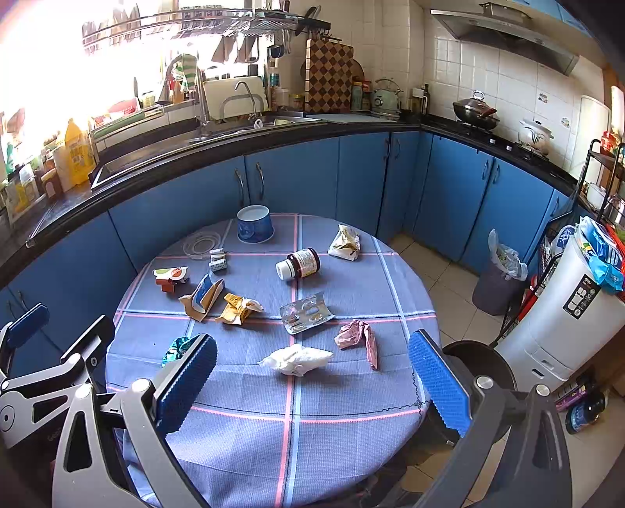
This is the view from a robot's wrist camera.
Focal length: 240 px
The distance separating the pill bottle at (299, 265) and the white crumpled tissue at (295, 358) is roughly 17.0 centimetres.
Comparing the bag liner at (511, 263) and the pink wrapper at (358, 339), the smaller distance from the camera belongs to the pink wrapper.
The depth of the blue cup at (254, 224) exceeds that of the torn carton at (203, 297) by 12.6 centimetres.
